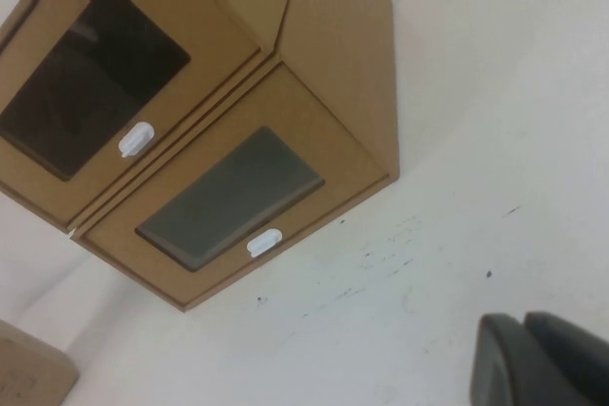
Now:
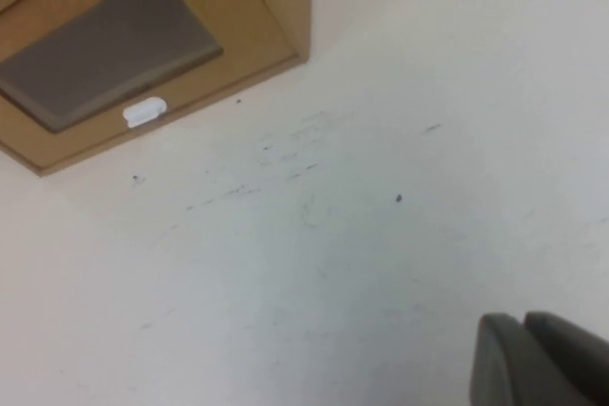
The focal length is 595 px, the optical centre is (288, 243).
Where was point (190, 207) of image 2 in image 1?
[305, 315]
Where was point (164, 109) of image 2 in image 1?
[280, 238]
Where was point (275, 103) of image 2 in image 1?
[373, 217]
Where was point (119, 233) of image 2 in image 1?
[248, 347]
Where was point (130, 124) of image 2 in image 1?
[253, 255]
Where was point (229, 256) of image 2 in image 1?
[341, 350]
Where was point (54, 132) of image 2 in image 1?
[193, 271]
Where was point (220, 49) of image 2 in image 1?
[322, 181]
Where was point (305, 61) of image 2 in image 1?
[396, 179]
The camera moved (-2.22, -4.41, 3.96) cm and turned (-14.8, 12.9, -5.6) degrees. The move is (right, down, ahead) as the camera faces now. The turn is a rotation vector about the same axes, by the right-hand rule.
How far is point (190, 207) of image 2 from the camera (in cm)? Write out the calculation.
Same point in image 1: (305, 315)
Lens distortion: small
With the camera's turn undone = (305, 315) rotated by (14.8, -12.9, 5.6) degrees = (169, 155)
Disparity in y = 155 - 207 = -52 px
Pixels from centre = 155 - 243 = -88 px
Depth = (focal length * move down - pixels from centre * move ahead) / disparity = (595 * (-4.41) - (-88) * 3.96) / (-52) = (-2623.95 - (-348.48)) / (-52) = -2275.47 / (-52) = 43.8 cm
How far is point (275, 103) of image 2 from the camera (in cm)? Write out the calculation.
Same point in image 1: (373, 217)
Lens distortion: small
With the camera's turn undone = (373, 217) rotated by (14.8, -12.9, 5.6) degrees = (249, 60)
Disparity in y = 60 - 103 = -43 px
Pixels from centre = 60 - 243 = -183 px
Depth = (focal length * move down - pixels from centre * move ahead) / disparity = (595 * (-4.41) - (-183) * 3.96) / (-43) = (-2623.95 - (-724.68)) / (-43) = -1899.27 / (-43) = 44.2 cm
